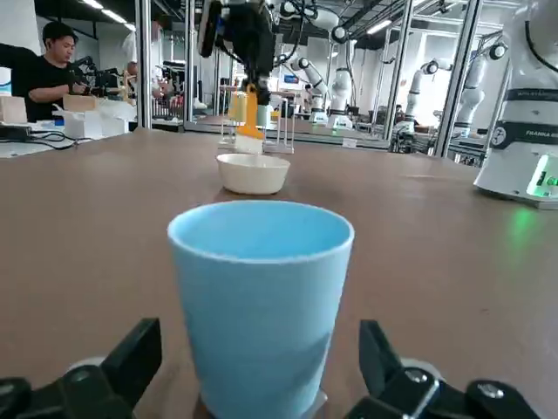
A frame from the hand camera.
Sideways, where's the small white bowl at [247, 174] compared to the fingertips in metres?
0.047 m left
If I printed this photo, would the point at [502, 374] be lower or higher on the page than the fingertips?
lower
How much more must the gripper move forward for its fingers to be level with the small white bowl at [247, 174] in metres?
roughly 0.355 m
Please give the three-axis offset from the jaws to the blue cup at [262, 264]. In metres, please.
0.003 m right; 0.041 m up; 0.045 m back
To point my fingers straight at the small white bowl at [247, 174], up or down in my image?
up
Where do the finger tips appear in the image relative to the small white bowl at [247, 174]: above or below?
below
